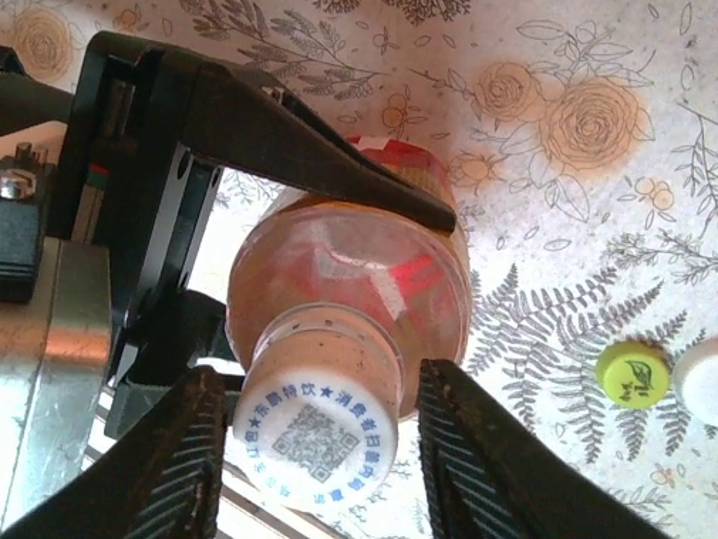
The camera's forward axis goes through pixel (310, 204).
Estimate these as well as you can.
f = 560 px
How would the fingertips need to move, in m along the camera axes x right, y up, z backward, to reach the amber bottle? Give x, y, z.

(0.010, 0.016, -0.039)

